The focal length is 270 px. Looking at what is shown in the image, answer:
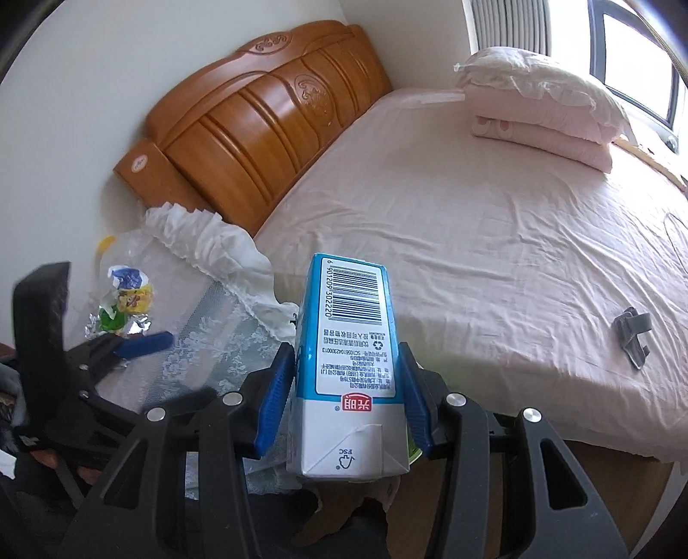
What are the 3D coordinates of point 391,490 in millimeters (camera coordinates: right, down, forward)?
(175, 747, 730)

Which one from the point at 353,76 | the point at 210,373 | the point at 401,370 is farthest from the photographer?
the point at 353,76

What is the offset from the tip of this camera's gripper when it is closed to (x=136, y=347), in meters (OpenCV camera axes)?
(-0.184, 0.021, 0.048)

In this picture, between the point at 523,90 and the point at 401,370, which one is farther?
the point at 523,90

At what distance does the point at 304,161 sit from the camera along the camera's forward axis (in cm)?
97.1

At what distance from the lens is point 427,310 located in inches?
21.82

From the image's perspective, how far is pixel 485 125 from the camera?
0.79 m

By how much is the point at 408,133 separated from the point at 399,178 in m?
0.32

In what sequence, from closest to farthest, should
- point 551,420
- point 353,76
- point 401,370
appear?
point 401,370
point 551,420
point 353,76

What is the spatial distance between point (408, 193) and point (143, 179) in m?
0.80

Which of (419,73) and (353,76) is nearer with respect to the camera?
(353,76)

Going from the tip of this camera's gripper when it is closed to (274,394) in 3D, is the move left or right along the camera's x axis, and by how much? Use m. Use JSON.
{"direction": "left", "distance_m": 0.025}

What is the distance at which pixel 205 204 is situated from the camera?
2.376 ft

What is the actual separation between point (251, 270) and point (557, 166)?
1.05 meters

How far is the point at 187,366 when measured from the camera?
315 mm

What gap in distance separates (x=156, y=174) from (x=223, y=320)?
1.840 feet

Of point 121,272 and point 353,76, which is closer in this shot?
point 121,272

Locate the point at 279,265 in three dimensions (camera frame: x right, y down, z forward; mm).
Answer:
(-185, -52, 756)

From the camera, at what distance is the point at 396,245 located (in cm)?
67.8

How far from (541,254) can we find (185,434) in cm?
73.9

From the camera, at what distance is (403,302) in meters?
0.58

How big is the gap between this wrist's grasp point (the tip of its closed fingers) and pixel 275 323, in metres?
0.34

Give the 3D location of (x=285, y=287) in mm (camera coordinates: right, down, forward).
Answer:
(-159, 11, 720)

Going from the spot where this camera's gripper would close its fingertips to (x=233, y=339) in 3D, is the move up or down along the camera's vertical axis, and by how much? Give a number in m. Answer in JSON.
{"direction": "down", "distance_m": 0.051}

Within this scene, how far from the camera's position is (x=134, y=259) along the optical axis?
0.48m

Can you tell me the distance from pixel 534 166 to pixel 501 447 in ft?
3.30

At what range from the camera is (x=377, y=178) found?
849mm
